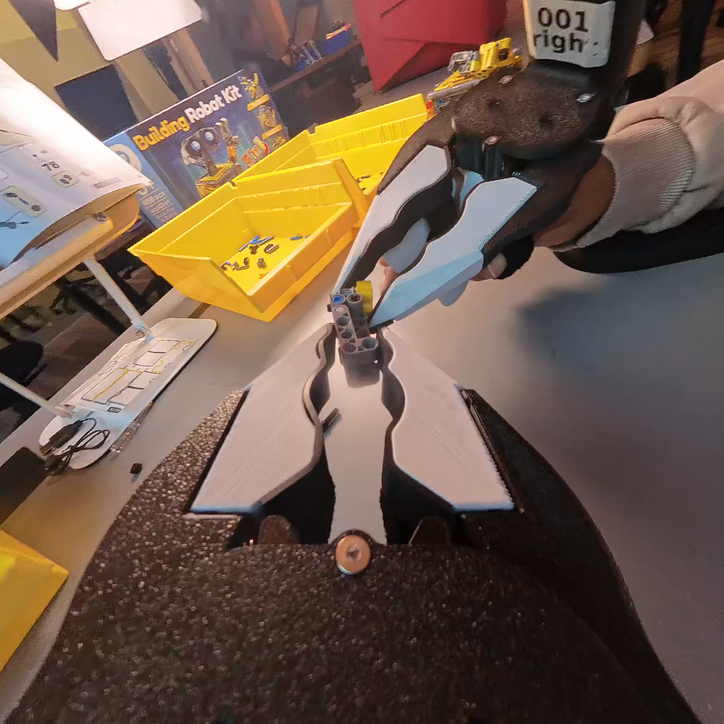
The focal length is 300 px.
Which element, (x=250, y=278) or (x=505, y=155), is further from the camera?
(x=250, y=278)

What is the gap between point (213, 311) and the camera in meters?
0.464

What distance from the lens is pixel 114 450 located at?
0.317 m

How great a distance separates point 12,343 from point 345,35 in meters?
3.714

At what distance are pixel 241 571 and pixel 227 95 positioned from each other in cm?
72.7

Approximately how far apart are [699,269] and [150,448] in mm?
493

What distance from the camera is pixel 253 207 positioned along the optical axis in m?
0.551

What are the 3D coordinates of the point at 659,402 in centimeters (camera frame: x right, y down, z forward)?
(17.2, 2.3, 17.6)

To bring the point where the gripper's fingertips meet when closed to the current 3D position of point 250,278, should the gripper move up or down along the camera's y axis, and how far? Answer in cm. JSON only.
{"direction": "up", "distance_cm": 11.9}

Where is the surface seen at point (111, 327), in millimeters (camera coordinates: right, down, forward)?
(-1442, -197, 1750)

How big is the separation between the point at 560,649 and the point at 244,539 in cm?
5.4

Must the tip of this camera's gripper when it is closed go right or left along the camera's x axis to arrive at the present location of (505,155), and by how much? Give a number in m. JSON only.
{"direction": "right", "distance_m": 0.073}

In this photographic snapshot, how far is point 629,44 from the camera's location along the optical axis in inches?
5.43

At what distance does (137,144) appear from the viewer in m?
0.493

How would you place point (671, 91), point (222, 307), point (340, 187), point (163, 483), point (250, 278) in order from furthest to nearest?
1. point (250, 278)
2. point (222, 307)
3. point (340, 187)
4. point (671, 91)
5. point (163, 483)

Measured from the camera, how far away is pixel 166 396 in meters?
0.359

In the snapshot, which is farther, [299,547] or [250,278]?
[250,278]

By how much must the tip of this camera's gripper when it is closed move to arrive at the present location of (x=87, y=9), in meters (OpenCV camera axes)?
(-0.419, -0.524, 0.311)

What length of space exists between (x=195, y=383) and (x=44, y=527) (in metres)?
0.180

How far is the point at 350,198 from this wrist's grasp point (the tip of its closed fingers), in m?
0.330

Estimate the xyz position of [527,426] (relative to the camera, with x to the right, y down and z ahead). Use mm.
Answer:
(105, 41, 193)

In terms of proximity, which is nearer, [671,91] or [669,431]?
[669,431]

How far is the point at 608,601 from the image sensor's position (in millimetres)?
50

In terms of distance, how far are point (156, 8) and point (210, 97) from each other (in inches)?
5.61

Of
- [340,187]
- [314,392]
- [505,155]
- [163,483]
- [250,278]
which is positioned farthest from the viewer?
[250,278]

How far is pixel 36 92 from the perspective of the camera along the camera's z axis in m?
0.325

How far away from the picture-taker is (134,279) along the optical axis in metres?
2.704
